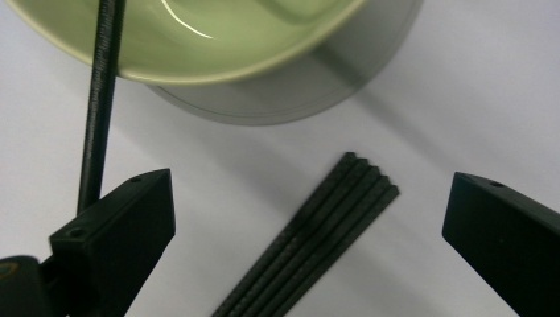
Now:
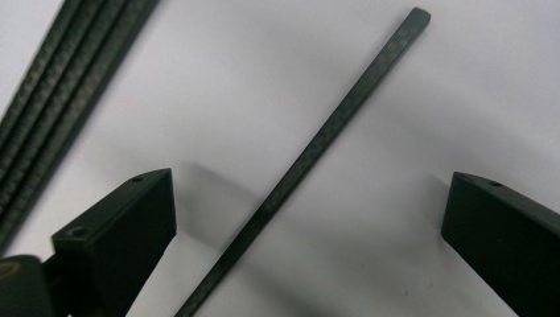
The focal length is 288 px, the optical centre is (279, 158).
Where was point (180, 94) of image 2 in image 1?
[331, 303]
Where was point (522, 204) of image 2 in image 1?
on the gripper
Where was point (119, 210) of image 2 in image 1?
on the gripper
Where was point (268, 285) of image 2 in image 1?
out of view
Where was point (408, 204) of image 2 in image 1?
out of view
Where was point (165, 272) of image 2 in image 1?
out of view
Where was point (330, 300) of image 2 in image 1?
out of view
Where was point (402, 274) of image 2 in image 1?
out of view
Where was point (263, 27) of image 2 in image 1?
[392, 271]
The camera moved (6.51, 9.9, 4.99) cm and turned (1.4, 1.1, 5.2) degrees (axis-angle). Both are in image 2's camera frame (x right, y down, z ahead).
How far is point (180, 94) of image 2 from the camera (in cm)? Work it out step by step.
Match in image 1: (331, 303)
Lens distortion: small
Corrected for the turn = (331, 303) rotated by (-1.4, -1.1, -5.2) degrees = (339, 306)
Disparity in y = 306 - 94 = 212 px
Pixels from centre = 306 - 158 = 148 px
Depth = (focal length * move down - pixels from centre * move ahead) / disparity = (288 * 9.9 - 148 * 4.99) / 212 = (2851.2 - 738.52) / 212 = 2112.68 / 212 = 10.0 cm
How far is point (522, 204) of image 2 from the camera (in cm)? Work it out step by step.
Match in image 1: it moves with the camera, so can't triangulate
Depth by eye ≈ 6.5 cm
